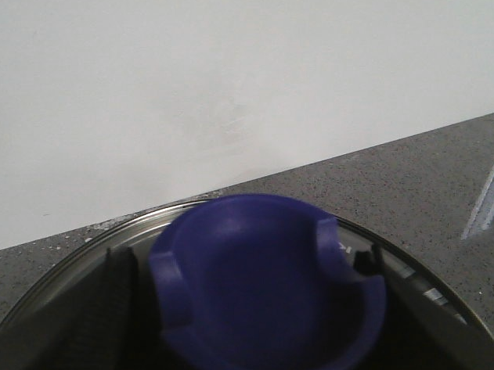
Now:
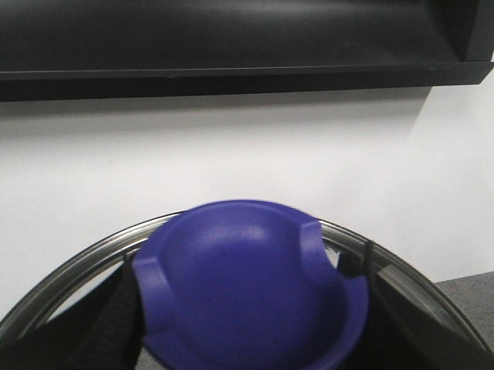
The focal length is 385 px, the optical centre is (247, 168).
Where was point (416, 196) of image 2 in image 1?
[334, 43]
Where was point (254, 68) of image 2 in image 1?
out of view
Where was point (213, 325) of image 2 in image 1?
moved
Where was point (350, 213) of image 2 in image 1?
[251, 69]
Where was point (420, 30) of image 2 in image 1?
out of view
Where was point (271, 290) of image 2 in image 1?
moved
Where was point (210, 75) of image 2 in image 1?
out of view
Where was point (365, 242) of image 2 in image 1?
moved
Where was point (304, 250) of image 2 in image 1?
moved
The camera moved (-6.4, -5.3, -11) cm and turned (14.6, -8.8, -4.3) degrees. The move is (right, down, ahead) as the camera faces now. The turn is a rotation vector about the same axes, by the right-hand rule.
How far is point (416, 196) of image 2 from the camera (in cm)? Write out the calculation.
Match in image 1: (334, 43)
Lens distortion: small
With the camera's turn undone = (334, 43) rotated by (-14.6, 8.8, 4.3) degrees = (399, 151)
Disparity in y = 151 − 196 = -45 px
Pixels from centre = 151 − 168 = -17 px
Depth = (focal length × move down − pixels from centre × move ahead) / disparity = (385 × (-5.3) − (-17) × (-11)) / (-45) = (-2040.5 − 187) / (-45) = -2227.5 / (-45) = 49.5 cm
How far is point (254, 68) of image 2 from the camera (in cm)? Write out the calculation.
Match in image 1: out of view, so can't triangulate
Estimated depth ≈ 32.9 cm
